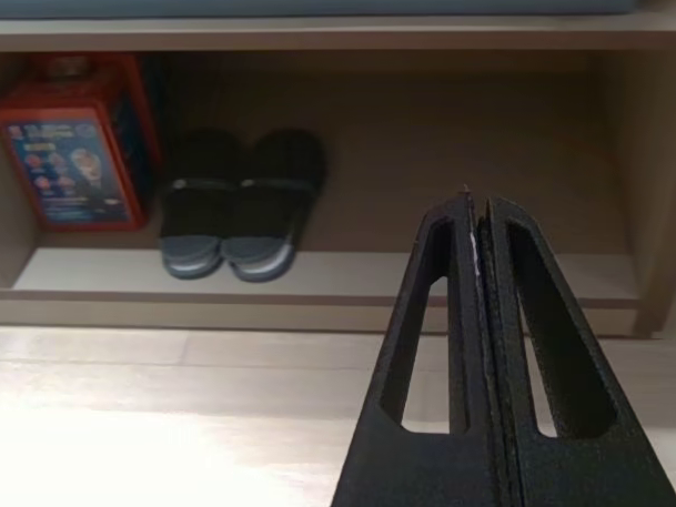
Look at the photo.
If you stretched a string from point <674, 115> straight to point <6, 230>, how long would it be (cm)? Digits only.
Answer:
79.9
What's the depth of point <304, 240> in this frame (cm)? Digits only.
Answer:
96.4
What is the depth value of point <666, 112> (cm)? Digits only.
Answer:
74.3
